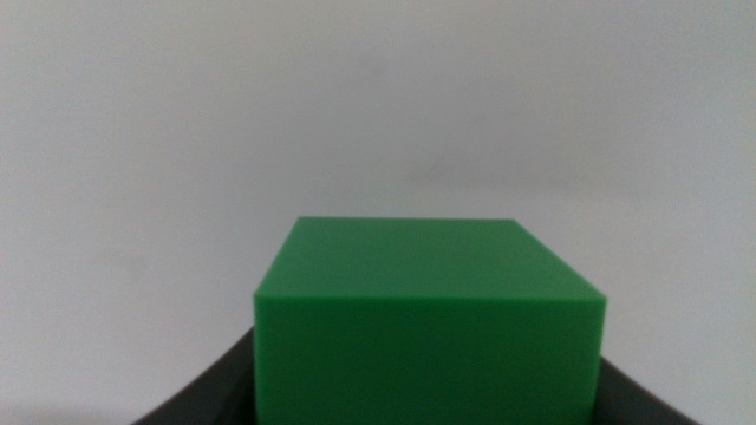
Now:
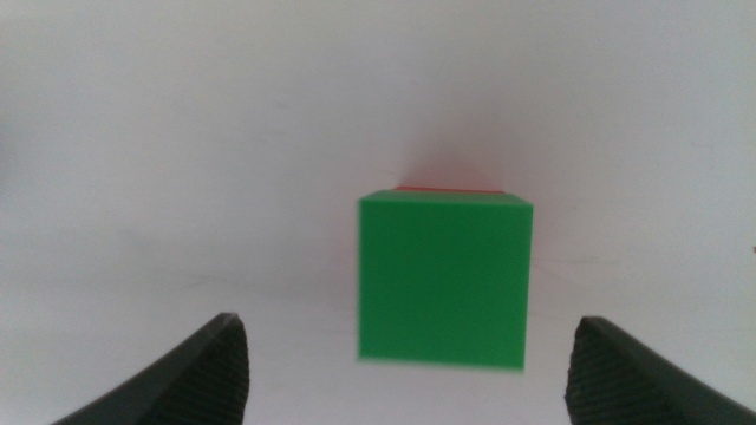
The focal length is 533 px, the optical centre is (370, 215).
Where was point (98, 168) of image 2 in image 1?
out of view
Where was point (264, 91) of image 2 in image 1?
out of view
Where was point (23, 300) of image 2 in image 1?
out of view
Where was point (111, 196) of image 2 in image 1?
out of view
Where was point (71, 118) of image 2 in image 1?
out of view
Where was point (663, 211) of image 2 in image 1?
out of view
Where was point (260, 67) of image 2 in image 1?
out of view
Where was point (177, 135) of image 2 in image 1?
out of view
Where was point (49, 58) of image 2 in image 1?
out of view
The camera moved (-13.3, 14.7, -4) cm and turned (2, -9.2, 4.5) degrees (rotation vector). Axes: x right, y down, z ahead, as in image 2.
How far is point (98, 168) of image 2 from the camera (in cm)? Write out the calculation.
Match in image 1: out of view, so can't triangulate
Depth by eye ≈ 25.3 cm
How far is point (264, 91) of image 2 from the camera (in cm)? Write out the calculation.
Match in image 1: out of view, so can't triangulate
Depth by eye ≈ 24.0 cm
